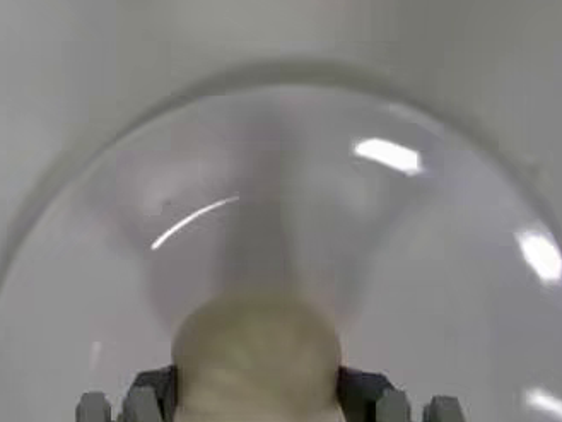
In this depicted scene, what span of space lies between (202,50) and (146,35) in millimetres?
31

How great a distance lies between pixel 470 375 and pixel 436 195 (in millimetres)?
101

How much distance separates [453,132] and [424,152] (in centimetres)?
3.9

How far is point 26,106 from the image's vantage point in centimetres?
28.3

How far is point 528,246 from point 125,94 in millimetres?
227

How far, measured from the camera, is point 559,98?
342 millimetres

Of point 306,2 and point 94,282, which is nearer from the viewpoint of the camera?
point 94,282

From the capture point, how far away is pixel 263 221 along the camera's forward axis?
0.971 ft

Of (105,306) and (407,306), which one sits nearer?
(105,306)

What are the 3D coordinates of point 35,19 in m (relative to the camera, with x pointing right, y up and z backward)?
(-0.129, 0.100, -0.287)

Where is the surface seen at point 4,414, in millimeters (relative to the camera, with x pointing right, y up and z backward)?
(-139, -102, -263)

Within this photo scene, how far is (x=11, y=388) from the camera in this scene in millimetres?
264

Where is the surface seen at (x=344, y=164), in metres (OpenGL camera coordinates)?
(0.032, 0.024, -0.298)

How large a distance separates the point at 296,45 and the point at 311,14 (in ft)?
0.06

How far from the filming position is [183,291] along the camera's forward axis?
288mm

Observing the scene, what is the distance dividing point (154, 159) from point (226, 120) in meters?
0.04

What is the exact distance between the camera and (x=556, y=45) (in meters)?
0.34

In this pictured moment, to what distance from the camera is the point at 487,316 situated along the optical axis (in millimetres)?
310

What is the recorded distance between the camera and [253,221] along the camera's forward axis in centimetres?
29.5

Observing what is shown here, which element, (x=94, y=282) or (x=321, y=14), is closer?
(x=94, y=282)

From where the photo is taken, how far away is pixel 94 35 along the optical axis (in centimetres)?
29.2
